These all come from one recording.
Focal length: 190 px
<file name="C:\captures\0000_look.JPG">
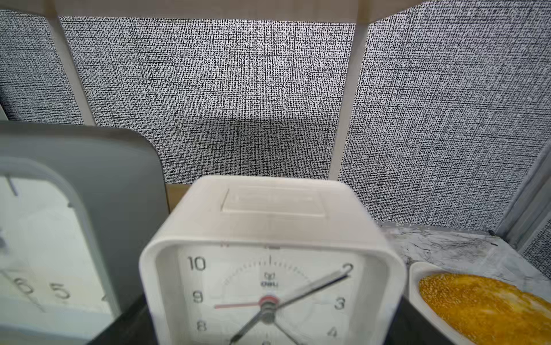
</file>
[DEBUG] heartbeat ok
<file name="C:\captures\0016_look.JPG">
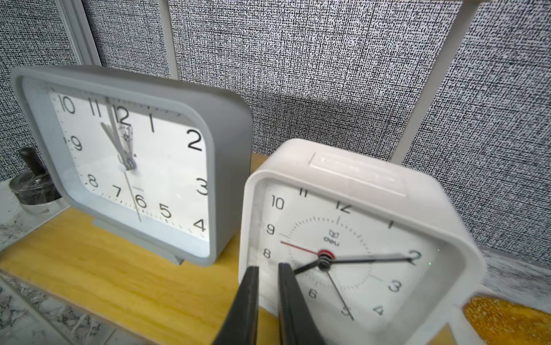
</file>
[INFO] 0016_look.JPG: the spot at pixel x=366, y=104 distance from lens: 0.38 m
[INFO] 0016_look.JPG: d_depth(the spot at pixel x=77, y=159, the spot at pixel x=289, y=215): 0.05 m
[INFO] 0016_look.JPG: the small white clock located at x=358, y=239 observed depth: 0.08 m
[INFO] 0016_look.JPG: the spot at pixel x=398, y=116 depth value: 0.37 m
